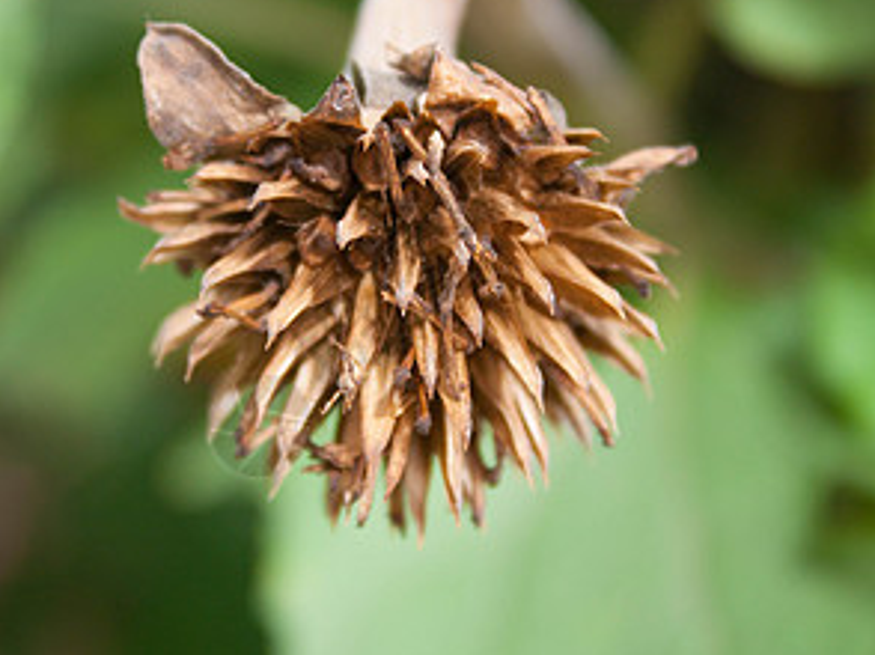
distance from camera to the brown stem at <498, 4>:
13.8 centimeters
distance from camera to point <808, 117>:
19.0 centimeters
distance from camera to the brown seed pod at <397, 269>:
10.7 centimeters
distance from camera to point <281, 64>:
20.6 centimeters
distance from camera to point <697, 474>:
16.4 centimeters
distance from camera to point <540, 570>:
15.8 centimeters
